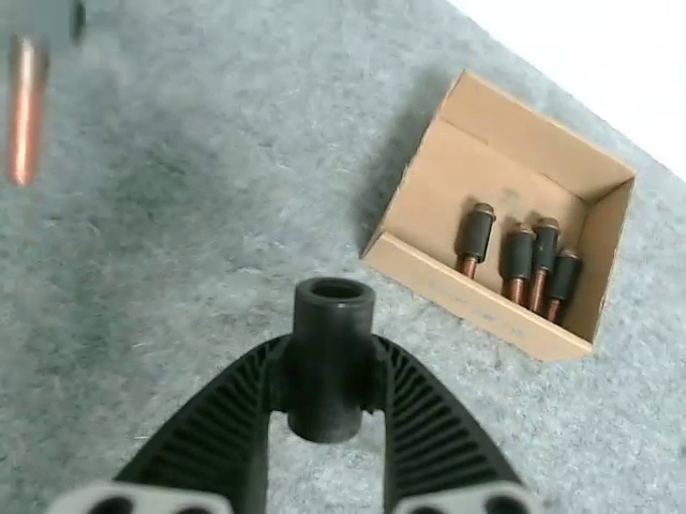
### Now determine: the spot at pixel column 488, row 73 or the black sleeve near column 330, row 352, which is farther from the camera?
the spot at pixel column 488, row 73

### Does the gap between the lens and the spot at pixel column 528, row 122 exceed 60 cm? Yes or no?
no

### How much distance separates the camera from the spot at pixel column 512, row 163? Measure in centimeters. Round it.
around 40 cm

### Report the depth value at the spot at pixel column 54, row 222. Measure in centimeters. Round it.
around 30 cm

